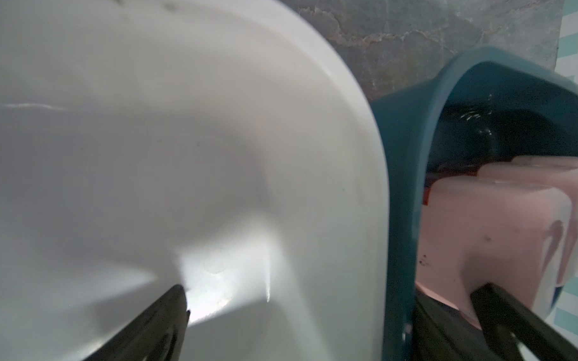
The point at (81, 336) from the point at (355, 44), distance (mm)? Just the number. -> 189
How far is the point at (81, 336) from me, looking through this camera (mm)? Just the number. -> 84
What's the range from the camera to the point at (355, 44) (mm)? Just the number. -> 131
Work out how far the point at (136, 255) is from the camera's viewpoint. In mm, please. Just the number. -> 90
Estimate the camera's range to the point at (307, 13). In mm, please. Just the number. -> 114
